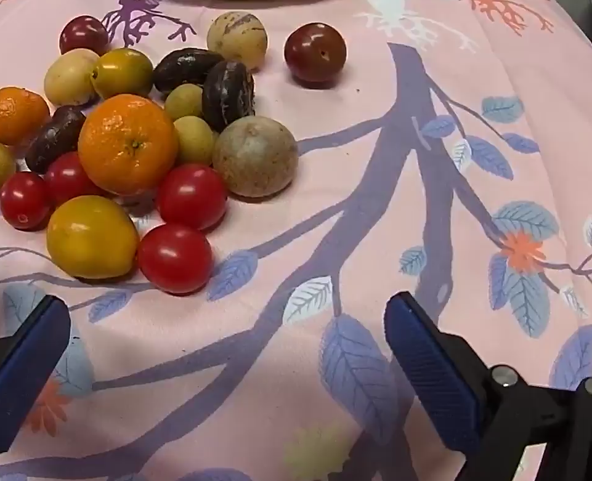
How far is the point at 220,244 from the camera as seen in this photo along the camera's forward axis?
6.73 inches

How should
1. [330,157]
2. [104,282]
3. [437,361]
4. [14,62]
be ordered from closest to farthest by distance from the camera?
1. [437,361]
2. [104,282]
3. [330,157]
4. [14,62]

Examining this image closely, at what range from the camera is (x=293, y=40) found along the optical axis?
0.21m

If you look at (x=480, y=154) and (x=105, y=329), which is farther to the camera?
(x=480, y=154)

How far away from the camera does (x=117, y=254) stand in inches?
5.59

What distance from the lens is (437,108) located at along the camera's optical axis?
224 millimetres

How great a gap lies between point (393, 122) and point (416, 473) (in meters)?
0.18

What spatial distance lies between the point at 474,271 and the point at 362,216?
0.06 metres

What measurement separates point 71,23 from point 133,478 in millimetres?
293

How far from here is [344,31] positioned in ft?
0.87

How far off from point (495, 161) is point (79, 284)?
23.4 cm

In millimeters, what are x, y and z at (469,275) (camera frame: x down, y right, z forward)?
(19, 83, 168)

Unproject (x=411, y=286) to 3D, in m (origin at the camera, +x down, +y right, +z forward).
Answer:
(0.021, 0.052, 0.164)

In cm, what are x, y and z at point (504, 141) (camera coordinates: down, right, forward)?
(-5.7, 13.7, 21.2)

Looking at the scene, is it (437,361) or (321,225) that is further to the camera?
(321,225)

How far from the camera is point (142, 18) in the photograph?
0.25 metres

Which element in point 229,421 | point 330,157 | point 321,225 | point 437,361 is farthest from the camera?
point 330,157

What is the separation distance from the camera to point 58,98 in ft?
0.65

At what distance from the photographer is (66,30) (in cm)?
21.1

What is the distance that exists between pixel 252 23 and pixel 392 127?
10.8cm

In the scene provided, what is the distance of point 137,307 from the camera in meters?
0.15

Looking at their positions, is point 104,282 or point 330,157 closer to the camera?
point 104,282

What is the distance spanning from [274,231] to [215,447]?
0.10 meters
